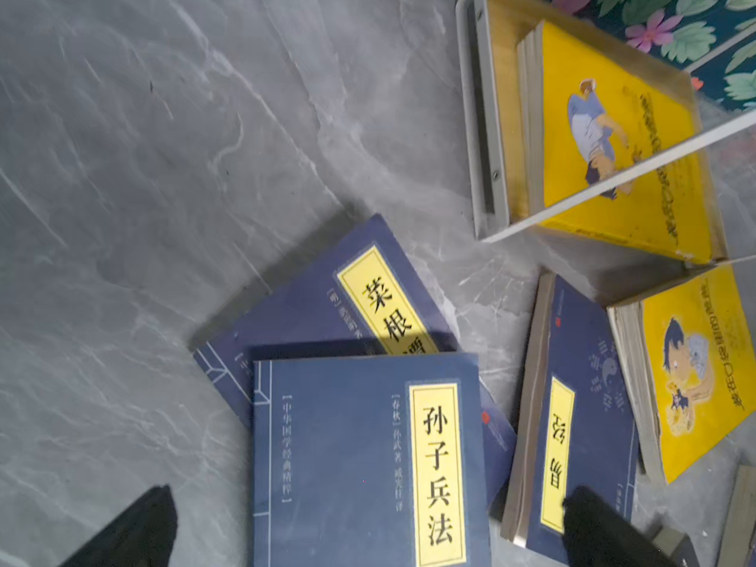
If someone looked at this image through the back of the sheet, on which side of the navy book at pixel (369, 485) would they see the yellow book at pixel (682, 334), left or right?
Left

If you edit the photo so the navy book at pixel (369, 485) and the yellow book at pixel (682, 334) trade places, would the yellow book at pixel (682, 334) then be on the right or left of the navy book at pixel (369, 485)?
Left

